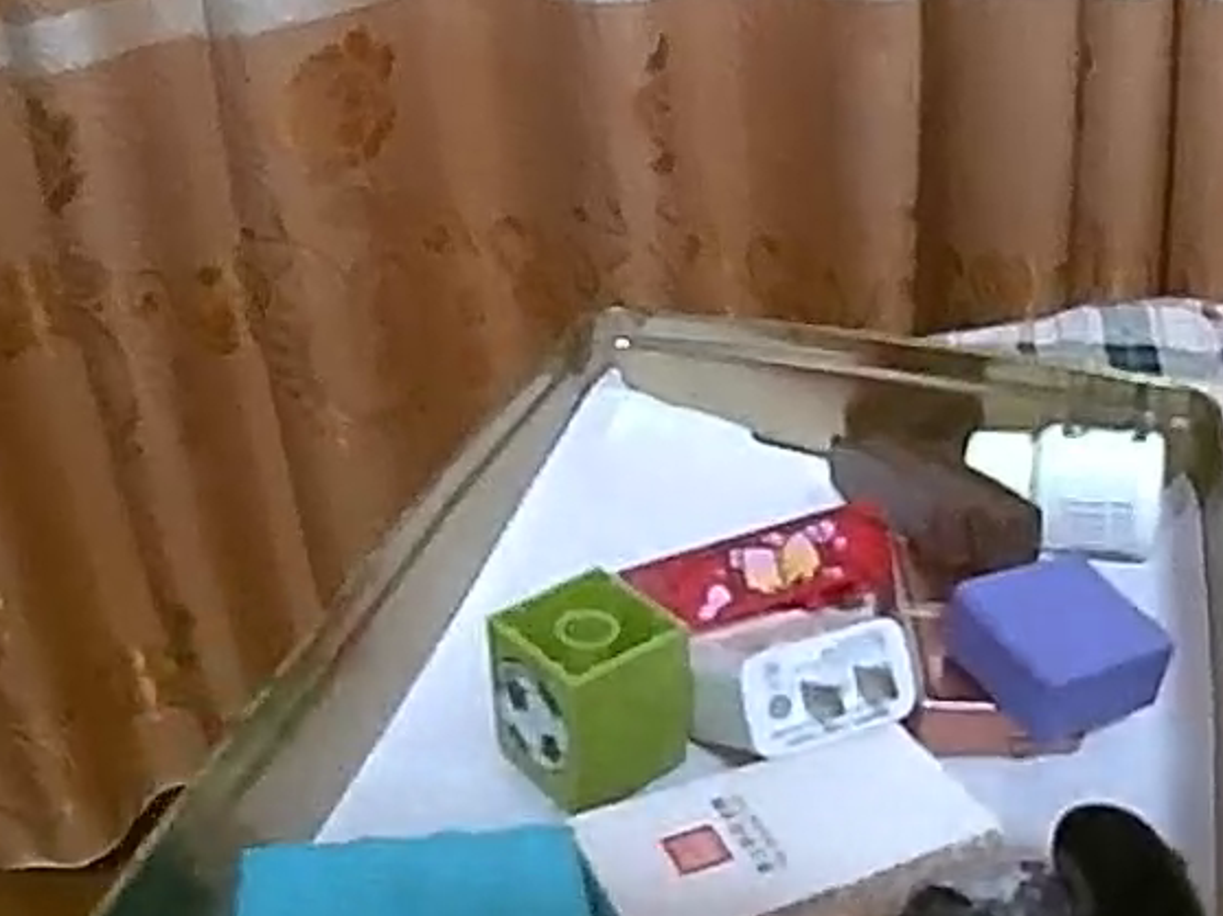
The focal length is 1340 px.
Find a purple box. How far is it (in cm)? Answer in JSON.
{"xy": [1059, 645], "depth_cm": 29.0}
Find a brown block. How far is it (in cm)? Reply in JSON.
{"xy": [941, 496], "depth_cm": 35.2}
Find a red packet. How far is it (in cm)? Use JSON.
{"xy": [763, 562], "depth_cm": 32.7}
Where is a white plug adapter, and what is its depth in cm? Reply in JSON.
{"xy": [829, 680], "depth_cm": 27.6}
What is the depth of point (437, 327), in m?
0.803
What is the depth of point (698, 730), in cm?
29.4
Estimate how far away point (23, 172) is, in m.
0.736
